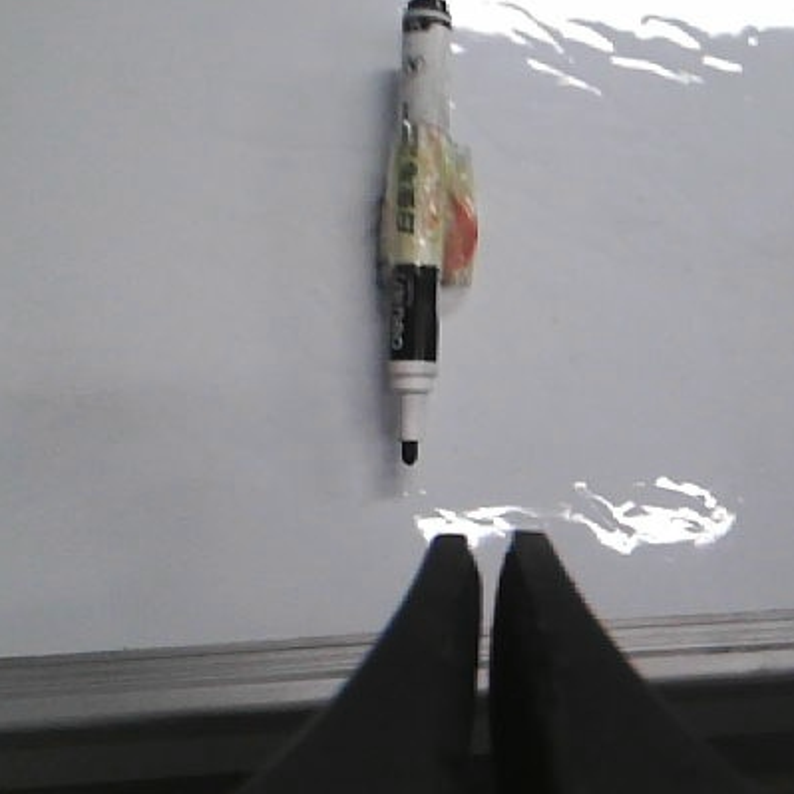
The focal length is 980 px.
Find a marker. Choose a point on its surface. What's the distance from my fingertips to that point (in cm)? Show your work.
Where the fingertips would meet: pixel (487, 603), depth ≈ 11.6 cm
Marker: pixel (412, 223), depth ≈ 28.3 cm
Forward = object depth - fingertip depth = 28.3 - 11.6 = 16.7 cm
Right of the fingertips ≈ -2.2 cm
Down from the fingertips ≈ -6.2 cm
Distance = √(forward² + right² + down²) = √(16.7² + (-2.2)² + (-6.2)²) = 17.9 cm
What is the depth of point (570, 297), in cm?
31.3
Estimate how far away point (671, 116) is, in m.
0.327
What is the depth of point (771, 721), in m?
0.315
